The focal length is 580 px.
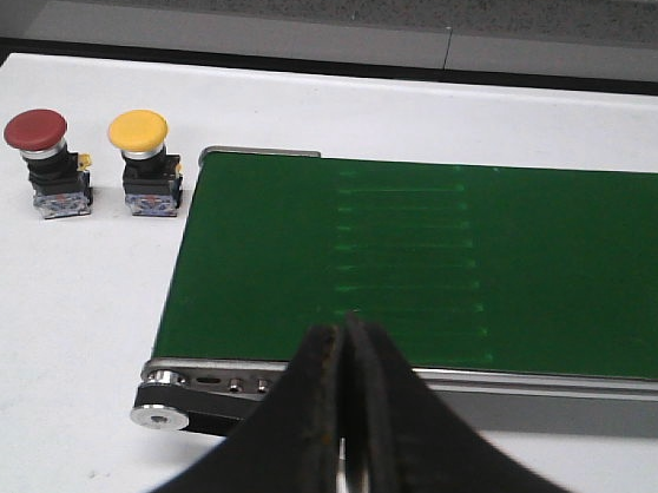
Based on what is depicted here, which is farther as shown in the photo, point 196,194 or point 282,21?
point 282,21

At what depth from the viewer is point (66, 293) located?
1.286 feet

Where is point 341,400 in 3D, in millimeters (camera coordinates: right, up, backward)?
(2, -28, -105)

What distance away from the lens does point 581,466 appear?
13.05 inches

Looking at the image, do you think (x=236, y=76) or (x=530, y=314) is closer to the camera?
(x=530, y=314)

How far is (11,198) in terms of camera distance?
1.452 ft

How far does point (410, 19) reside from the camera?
500 mm

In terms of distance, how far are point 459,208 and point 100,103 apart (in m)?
0.337

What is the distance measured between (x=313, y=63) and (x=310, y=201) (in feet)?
0.800

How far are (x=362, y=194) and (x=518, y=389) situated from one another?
0.482ft

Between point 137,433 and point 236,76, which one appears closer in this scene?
point 137,433

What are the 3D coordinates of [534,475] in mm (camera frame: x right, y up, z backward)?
(24, -26, -67)

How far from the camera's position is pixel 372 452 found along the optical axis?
80mm

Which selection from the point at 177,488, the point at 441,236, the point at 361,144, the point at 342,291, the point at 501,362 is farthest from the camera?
the point at 361,144

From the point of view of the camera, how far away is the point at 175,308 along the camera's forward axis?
31.1 cm

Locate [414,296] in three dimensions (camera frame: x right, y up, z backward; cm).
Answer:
(4.7, -2.8, -31.9)

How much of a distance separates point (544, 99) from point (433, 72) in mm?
107

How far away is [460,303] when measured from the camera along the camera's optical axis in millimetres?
317

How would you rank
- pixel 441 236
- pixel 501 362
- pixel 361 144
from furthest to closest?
pixel 361 144
pixel 441 236
pixel 501 362

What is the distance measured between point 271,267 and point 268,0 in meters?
0.279

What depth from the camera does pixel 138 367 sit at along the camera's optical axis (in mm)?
360

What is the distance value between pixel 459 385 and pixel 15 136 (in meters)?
0.312

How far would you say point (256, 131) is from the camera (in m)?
0.497
